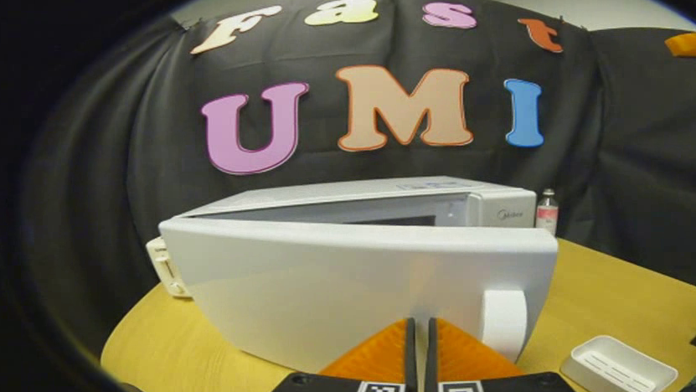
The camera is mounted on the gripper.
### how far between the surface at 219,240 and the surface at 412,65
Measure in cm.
It comes to 69 cm.

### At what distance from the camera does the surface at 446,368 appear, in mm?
It's about 78 mm away.

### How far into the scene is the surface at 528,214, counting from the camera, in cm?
I'd estimate 25 cm.

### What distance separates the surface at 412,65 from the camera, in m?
Its depth is about 0.64 m.

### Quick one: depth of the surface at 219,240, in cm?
I'd say 18 cm.

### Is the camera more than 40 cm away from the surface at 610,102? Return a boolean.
true

